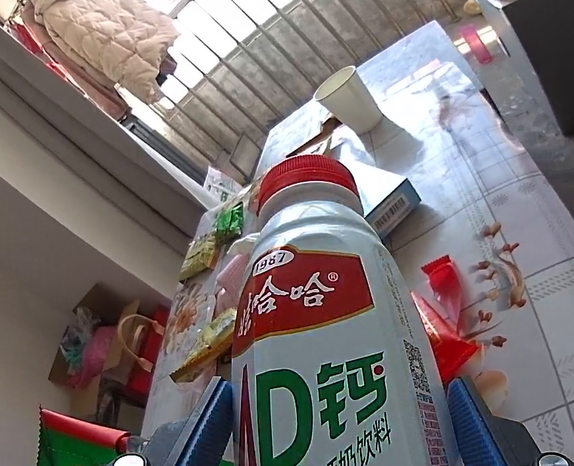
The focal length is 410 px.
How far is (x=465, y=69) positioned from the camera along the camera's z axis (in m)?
0.478

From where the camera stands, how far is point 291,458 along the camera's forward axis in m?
0.066

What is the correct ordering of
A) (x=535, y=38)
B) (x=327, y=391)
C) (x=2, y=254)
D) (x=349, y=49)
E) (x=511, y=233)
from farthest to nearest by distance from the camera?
1. (x=349, y=49)
2. (x=2, y=254)
3. (x=535, y=38)
4. (x=511, y=233)
5. (x=327, y=391)

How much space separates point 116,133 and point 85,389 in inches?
36.42

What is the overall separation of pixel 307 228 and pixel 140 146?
133.1 cm

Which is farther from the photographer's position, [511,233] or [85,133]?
[85,133]

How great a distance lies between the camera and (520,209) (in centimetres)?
26.5

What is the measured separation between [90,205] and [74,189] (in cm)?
8.7

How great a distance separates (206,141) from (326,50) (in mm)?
969

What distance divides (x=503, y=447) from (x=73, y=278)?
1.586 metres

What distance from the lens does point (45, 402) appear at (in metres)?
1.331

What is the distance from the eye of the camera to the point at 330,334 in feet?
0.267

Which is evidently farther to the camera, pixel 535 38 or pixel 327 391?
pixel 535 38

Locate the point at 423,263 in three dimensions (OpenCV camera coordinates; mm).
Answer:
(107, 23, 305)

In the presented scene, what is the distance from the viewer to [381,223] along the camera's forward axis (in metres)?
0.349

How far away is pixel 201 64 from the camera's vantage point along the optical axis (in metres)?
2.201

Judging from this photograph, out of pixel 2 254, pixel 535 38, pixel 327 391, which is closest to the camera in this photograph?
pixel 327 391

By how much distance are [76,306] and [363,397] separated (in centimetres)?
171.1

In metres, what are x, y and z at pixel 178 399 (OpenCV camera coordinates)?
(-0.143, 0.204, 0.466)

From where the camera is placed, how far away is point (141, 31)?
5.569ft

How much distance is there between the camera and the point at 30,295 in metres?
1.487

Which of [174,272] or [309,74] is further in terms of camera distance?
[309,74]

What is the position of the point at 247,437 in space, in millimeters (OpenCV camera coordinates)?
(-9, 42, 76)
